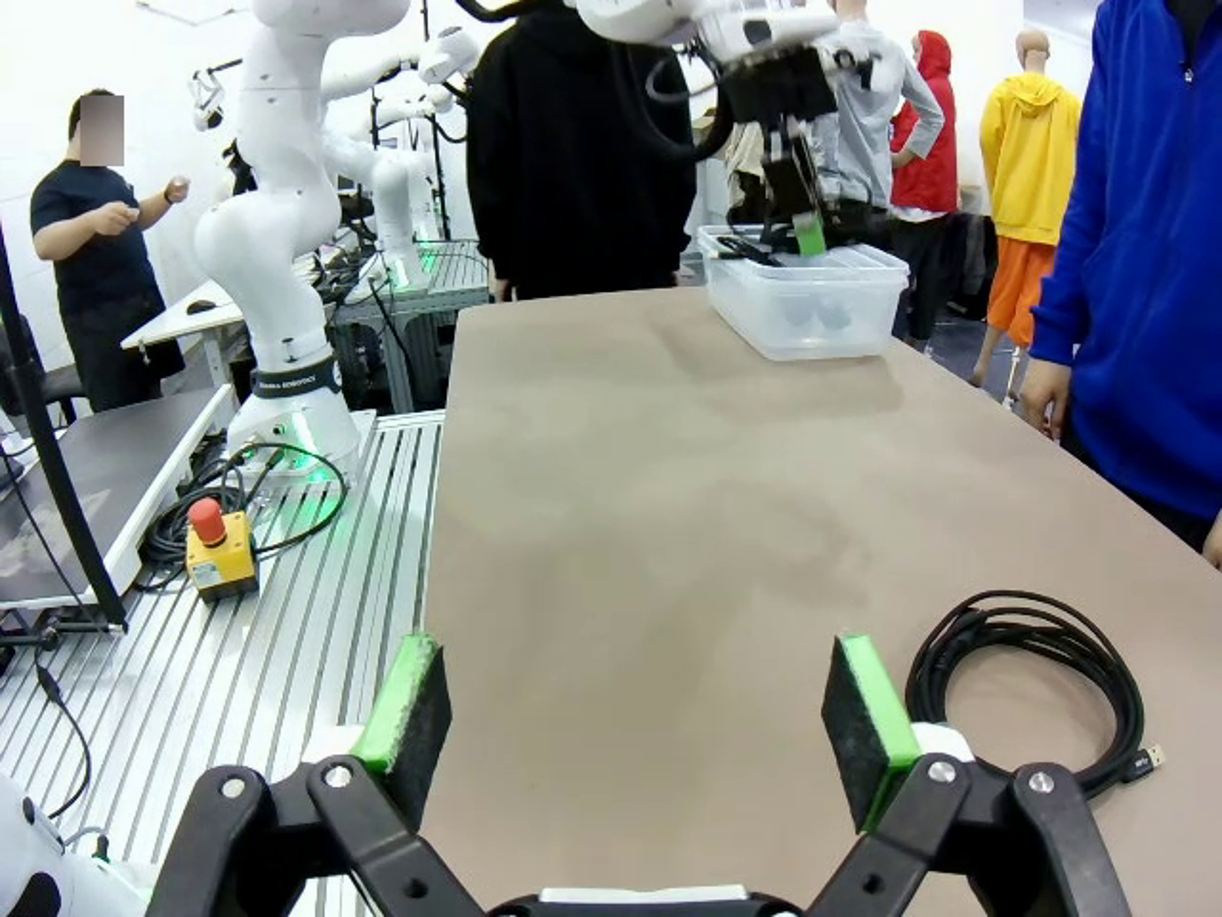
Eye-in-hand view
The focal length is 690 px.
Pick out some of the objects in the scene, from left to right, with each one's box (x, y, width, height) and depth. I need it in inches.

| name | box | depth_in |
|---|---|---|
| yellow emergency stop box | [185, 512, 73, 90] | 26.1 |
| clear plastic bin | [697, 225, 212, 136] | 29.8 |
| mannequin | [890, 31, 69, 322] | 115.5 |
| red hooded jacket | [892, 31, 67, 181] | 114.3 |
| coiled black cable | [905, 590, 239, 209] | 13.9 |
| mannequin | [970, 31, 111, 374] | 86.6 |
| yellow hoodie | [981, 73, 100, 172] | 86.6 |

